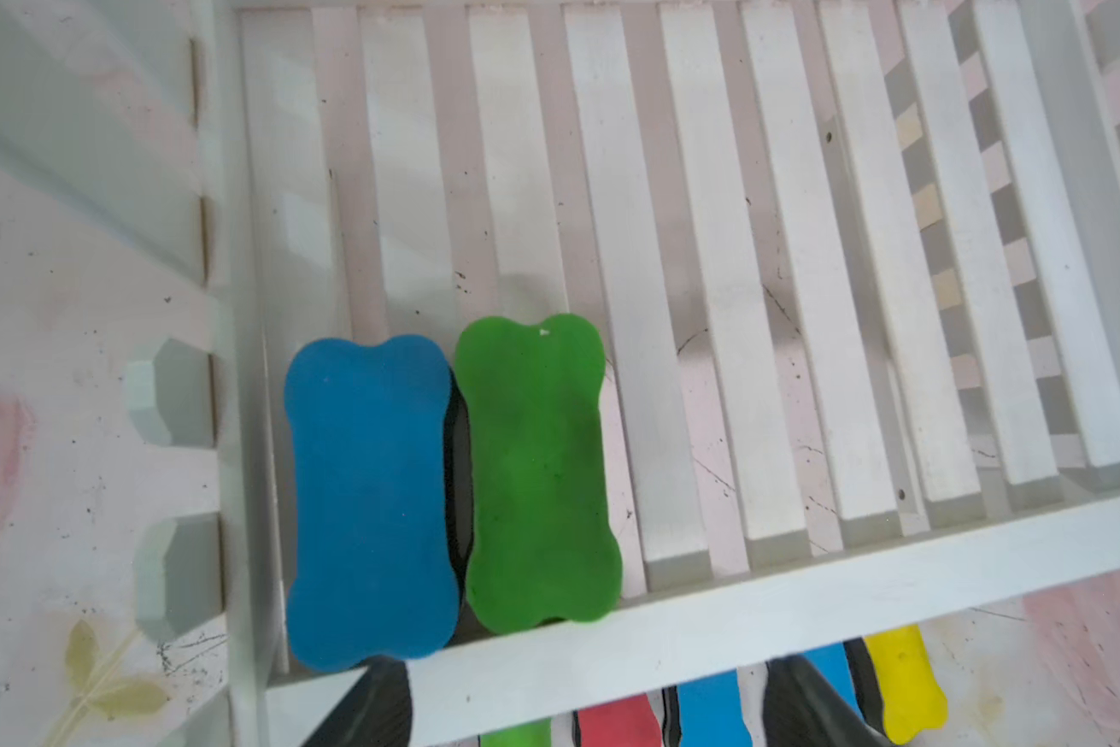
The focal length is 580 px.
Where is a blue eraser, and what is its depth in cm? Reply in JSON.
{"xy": [373, 598], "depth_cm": 13.1}
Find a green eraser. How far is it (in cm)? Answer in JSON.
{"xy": [544, 566], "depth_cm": 13.8}
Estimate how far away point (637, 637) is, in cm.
14.8
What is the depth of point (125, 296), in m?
0.270
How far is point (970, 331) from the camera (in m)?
0.191
